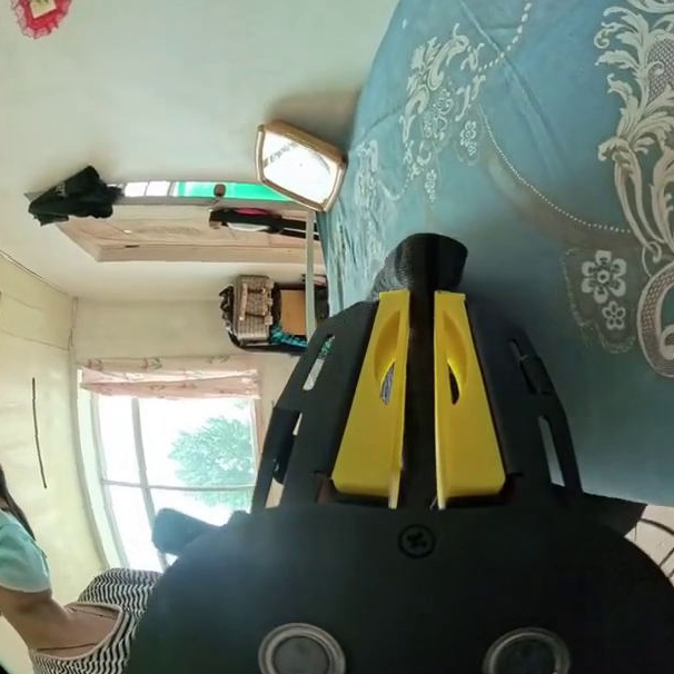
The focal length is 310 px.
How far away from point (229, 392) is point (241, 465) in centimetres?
91.5

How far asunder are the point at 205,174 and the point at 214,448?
10.118 feet

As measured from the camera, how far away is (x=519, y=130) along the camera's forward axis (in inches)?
9.77

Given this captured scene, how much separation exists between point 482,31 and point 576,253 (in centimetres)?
37.6

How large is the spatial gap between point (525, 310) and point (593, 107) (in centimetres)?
20.7

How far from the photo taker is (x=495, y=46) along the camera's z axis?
0.849ft

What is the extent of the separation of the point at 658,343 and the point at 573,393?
9.2 centimetres

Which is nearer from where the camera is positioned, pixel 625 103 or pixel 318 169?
pixel 625 103

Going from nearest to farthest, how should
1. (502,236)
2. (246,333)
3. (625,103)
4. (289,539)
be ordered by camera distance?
1. (289,539)
2. (625,103)
3. (502,236)
4. (246,333)

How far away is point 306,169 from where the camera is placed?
1.231 m

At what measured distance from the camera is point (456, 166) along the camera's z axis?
0.380 metres

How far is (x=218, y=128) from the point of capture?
108.7 centimetres

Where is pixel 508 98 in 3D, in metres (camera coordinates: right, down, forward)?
(0.183, -0.276, 0.256)

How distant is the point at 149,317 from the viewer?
3397mm

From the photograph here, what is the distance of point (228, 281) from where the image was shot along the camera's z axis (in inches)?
118.09

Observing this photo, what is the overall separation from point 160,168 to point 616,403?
1.803 metres

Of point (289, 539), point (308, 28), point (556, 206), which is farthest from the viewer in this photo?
point (308, 28)

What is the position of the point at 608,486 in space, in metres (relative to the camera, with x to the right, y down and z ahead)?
(0.208, 0.132, 0.175)

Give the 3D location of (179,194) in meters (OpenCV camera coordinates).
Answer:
(-0.864, -0.702, 1.482)

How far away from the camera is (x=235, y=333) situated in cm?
277.7

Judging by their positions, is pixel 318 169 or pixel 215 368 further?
pixel 215 368

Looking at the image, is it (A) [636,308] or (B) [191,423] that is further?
(B) [191,423]

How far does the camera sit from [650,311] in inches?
5.53
